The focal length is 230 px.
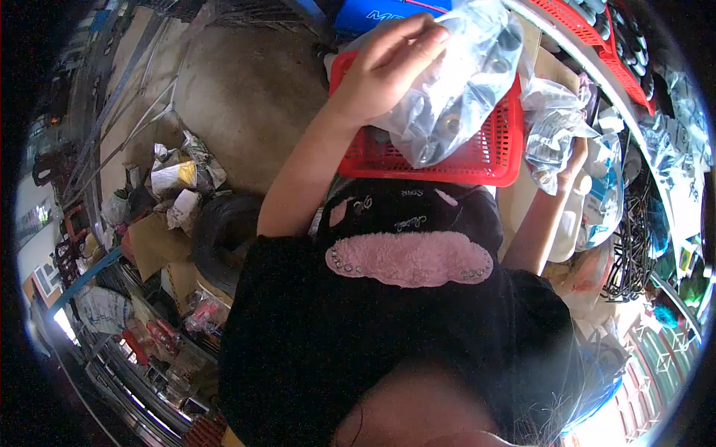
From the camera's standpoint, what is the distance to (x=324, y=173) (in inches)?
10.37

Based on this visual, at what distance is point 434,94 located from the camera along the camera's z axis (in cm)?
16.2

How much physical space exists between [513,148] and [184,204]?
1176mm

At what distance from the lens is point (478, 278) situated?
0.665 ft

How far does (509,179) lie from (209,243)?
1.069m

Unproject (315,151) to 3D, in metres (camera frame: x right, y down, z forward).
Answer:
(-0.059, -0.079, 0.239)

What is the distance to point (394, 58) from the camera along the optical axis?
139 mm

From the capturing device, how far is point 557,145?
213 millimetres

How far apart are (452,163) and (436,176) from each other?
1.80 inches

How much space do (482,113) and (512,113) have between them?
123mm

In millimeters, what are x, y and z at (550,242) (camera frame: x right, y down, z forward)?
(299, 32, 292)

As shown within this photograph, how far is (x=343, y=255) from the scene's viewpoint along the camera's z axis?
219 millimetres

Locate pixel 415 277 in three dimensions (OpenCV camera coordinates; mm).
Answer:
(42, 49, 204)

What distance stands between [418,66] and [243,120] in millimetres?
1105

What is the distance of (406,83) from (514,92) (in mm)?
202

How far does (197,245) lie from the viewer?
2.748 ft

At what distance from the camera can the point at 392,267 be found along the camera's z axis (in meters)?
0.210

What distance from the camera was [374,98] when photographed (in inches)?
6.22
